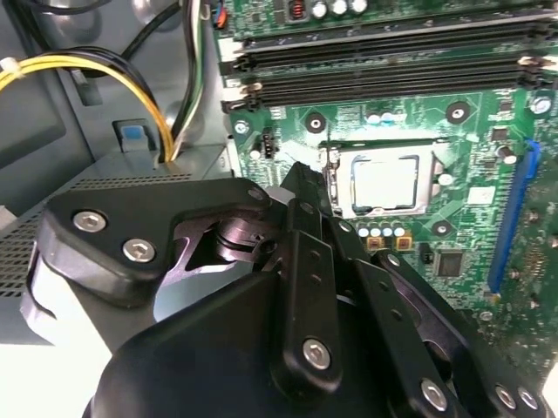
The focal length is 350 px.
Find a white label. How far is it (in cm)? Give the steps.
Location: (479, 195)
Endpoints: (468, 195), (493, 195)
Span in pixels = 493 − 468 = 25 px
True span ≈ 1.4 cm
Distance = focal length × true span ÷ span in pixels = 350 × 1.4 ÷ 25 = 19.6 cm
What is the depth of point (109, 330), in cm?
6.5
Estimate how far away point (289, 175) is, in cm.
15.6
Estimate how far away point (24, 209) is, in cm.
19.6
